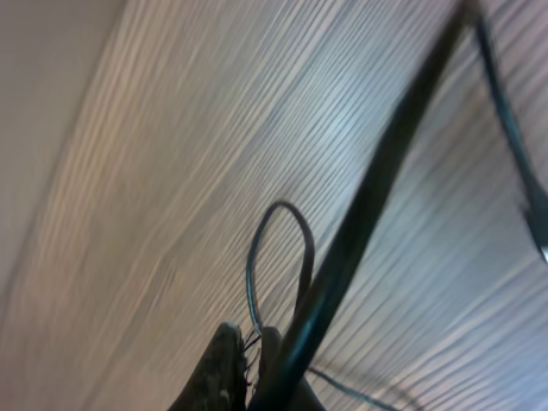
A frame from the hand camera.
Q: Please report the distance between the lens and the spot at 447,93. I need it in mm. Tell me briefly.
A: Seen from the camera, the spot at 447,93 lies at a depth of 264 millimeters.
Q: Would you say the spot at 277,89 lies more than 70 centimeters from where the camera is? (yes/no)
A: no
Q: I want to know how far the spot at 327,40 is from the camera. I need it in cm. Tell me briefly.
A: The distance between the lens and the spot at 327,40 is 28.2 centimeters.
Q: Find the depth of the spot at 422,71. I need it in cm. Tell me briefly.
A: From where the picture was taken, the spot at 422,71 is about 26.6 centimeters away.
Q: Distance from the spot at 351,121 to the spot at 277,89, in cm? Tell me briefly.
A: The distance from the spot at 277,89 to the spot at 351,121 is 6.3 centimeters.
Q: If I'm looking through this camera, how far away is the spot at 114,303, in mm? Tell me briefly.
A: From where the picture was taken, the spot at 114,303 is about 404 millimeters away.
